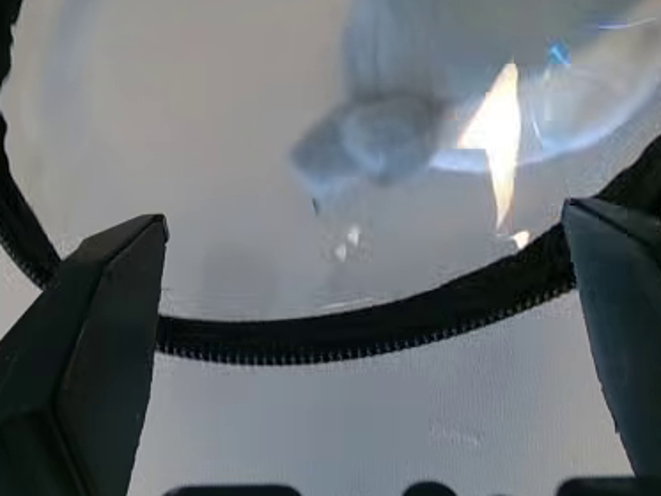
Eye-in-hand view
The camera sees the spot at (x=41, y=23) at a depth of 0.225 metres.
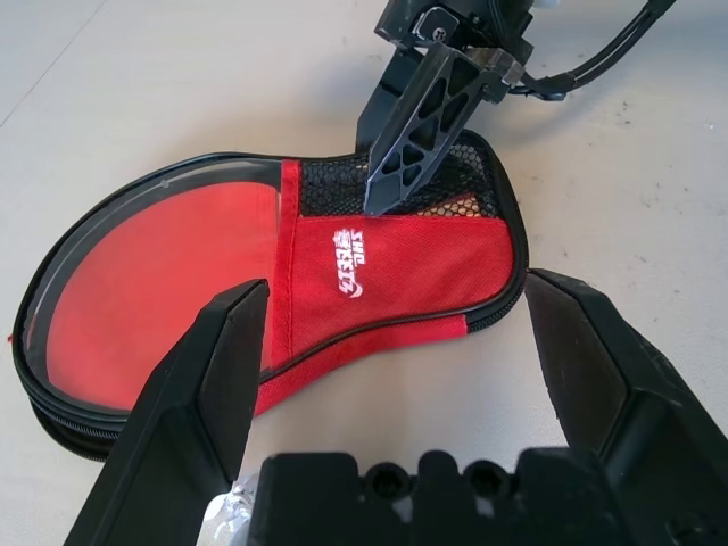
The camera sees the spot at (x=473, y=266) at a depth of 0.223 metres.
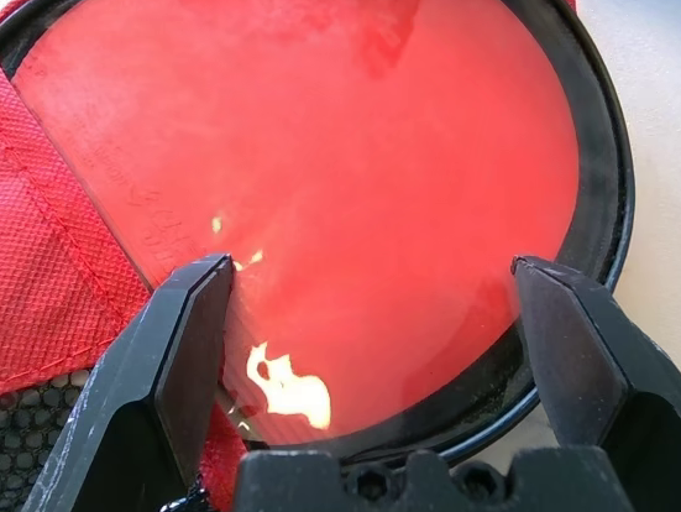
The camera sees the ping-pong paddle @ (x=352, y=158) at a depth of 0.134 metres.
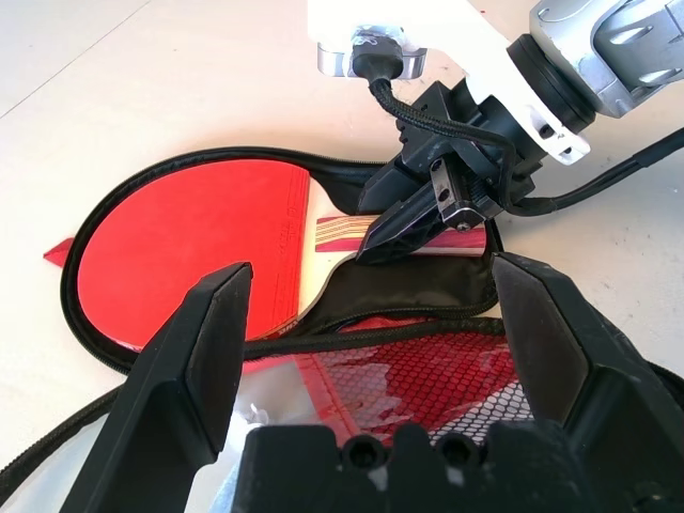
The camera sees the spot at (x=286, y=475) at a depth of 0.062 metres.
